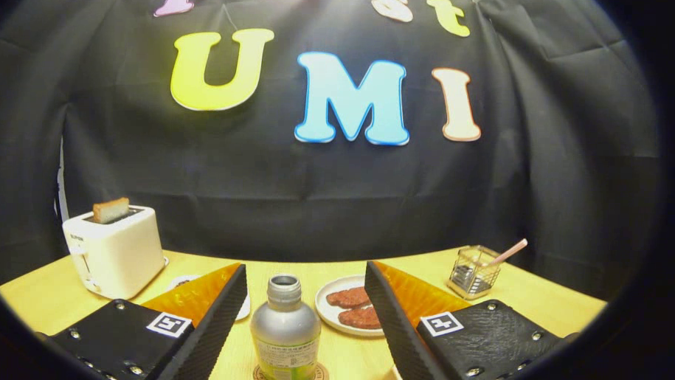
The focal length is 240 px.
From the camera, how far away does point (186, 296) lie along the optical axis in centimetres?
8.7

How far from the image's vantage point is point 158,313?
6.1cm

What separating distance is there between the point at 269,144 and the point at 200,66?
0.351m

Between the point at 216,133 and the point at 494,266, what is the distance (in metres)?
0.748

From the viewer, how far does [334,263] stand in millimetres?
598

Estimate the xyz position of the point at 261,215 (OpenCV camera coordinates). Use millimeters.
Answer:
(-199, 81, 615)

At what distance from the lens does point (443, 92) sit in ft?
2.361

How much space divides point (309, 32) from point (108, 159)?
78.6 centimetres

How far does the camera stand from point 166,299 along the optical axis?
0.258ft

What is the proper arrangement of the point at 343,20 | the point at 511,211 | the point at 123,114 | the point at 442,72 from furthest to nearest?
the point at 511,211
the point at 442,72
the point at 343,20
the point at 123,114

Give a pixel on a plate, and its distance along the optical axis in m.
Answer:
(331, 317), 0.344 m

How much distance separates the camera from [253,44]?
55.9 centimetres

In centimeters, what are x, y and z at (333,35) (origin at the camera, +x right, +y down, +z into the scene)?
(0.5, -55.3, 61.3)

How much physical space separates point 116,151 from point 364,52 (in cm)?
85.6

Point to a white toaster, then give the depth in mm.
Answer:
[114,254], 243 mm

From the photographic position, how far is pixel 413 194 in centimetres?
71.2

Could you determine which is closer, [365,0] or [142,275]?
[142,275]

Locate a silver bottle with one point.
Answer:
(286,334)

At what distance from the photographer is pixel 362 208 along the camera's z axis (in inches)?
26.64

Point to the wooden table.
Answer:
(51, 299)

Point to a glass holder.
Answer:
(474,271)

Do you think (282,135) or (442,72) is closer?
(282,135)
